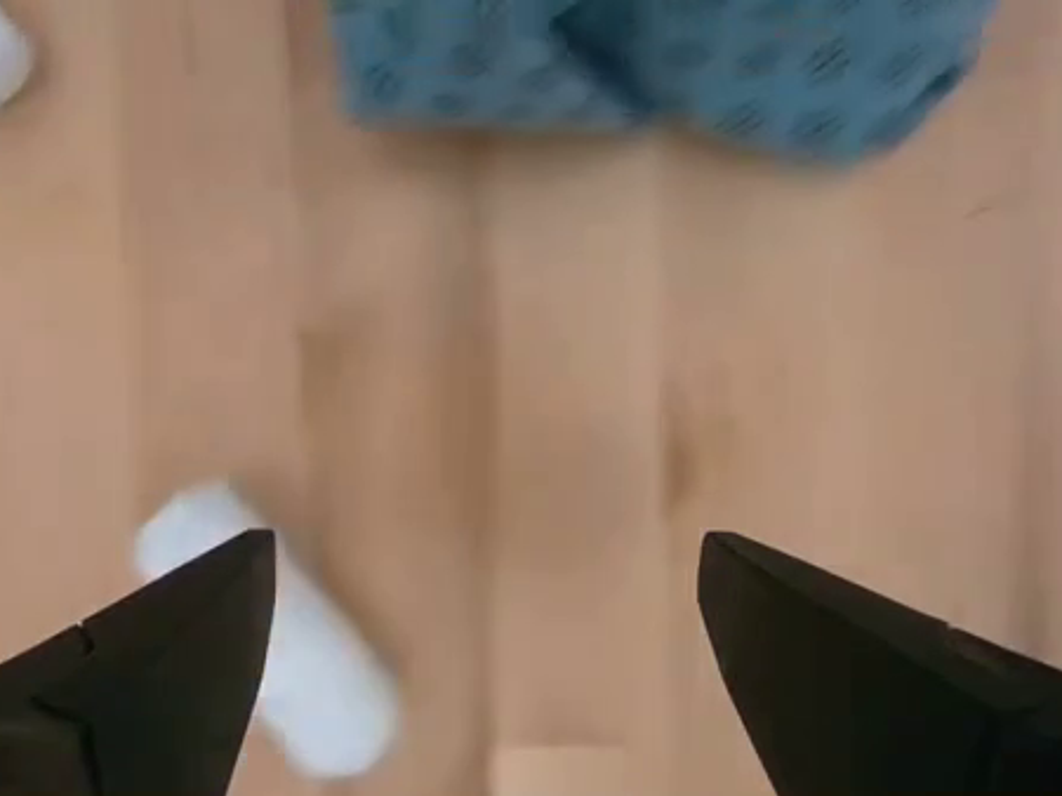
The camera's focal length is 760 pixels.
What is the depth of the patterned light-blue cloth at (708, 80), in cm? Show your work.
Real size ≈ 13.5 cm
Edges: (344, 80), (959, 80)
Size in the image = 959 − 344 = 615 px
Distance = focal length × real size ÷ size in the image = 760 × 13.5 ÷ 615 = 16.7 cm
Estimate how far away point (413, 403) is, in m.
0.196
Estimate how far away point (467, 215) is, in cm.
19.2
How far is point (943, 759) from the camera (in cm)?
6.5
